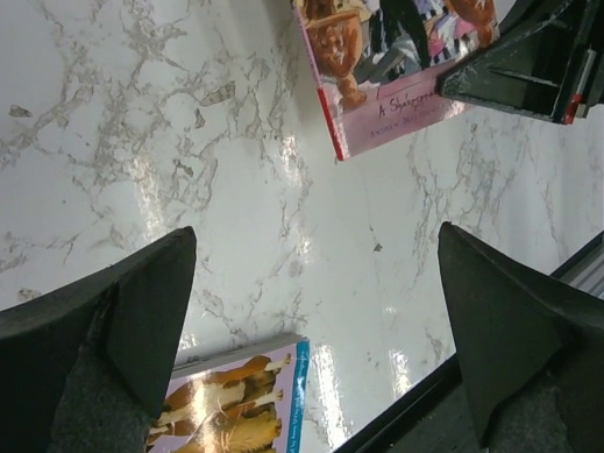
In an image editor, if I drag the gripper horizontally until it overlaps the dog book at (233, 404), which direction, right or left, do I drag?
Left
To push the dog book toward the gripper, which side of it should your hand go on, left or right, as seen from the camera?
Left
